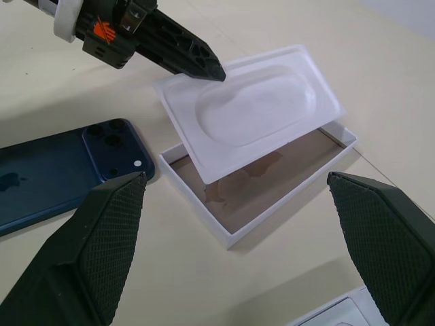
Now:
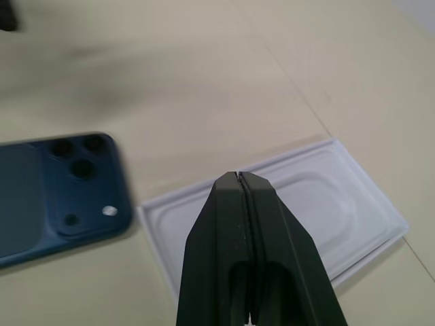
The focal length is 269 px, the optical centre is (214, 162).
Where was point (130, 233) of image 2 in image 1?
[154, 176]
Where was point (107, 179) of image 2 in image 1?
[131, 144]
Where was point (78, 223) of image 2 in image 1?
[118, 172]
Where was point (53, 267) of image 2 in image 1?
hidden
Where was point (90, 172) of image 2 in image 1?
[118, 142]
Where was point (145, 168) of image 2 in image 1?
[156, 137]
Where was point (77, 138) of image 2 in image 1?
[105, 122]
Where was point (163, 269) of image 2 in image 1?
[182, 193]
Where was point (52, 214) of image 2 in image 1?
[100, 170]
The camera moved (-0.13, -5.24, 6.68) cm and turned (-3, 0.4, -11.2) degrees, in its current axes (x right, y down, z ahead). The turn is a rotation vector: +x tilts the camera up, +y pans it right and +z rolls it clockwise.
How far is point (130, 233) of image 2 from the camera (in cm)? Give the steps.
Match in image 1: (154, 176)
Lens distortion: small
With the camera's turn undone = (154, 176) rotated by (3, -0.4, 11.2) degrees = (152, 150)
Shift in y = 150 - 233 = -83 px
Pixels from centre = 150 - 162 = -12 px
Depth = (focal length * move down - pixels from centre * move ahead) / shift = (269 * (-5.24) - (-12) * 6.68) / (-83) = (-1409.56 - (-80.16)) / (-83) = -1329.4 / (-83) = 16.0 cm
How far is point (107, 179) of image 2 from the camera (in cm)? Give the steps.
Match in image 1: (131, 144)
Lens distortion: small
With the camera's turn undone = (131, 144) rotated by (3, -0.4, 11.2) degrees = (135, 114)
Shift in y = 114 - 179 = -65 px
Pixels from centre = 114 - 162 = -48 px
Depth = (focal length * move down - pixels from centre * move ahead) / shift = (269 * (-5.24) - (-48) * 6.68) / (-65) = (-1409.56 - (-320.64)) / (-65) = -1088.92 / (-65) = 16.8 cm
